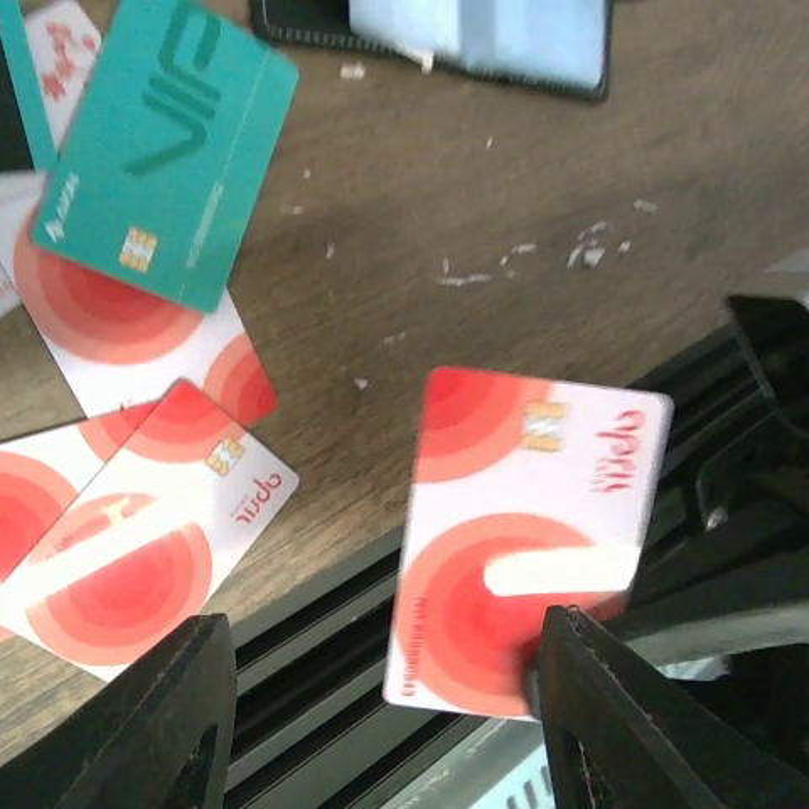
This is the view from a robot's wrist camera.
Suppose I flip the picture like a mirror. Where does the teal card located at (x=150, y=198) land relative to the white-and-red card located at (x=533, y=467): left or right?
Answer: right
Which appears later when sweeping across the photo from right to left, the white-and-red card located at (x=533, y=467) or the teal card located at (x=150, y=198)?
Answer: the teal card
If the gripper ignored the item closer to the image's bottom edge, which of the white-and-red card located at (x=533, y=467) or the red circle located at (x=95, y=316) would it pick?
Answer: the red circle
